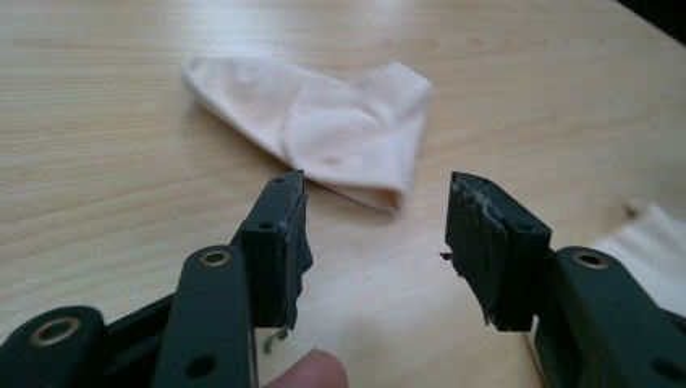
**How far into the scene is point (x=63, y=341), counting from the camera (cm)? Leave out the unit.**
5.3

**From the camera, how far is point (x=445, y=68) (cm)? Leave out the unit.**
25.0

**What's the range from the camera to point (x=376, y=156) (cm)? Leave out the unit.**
15.8

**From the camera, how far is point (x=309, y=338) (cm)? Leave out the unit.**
11.8

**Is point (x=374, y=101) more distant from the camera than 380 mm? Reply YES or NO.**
NO.

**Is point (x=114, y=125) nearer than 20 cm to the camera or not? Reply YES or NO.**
YES.

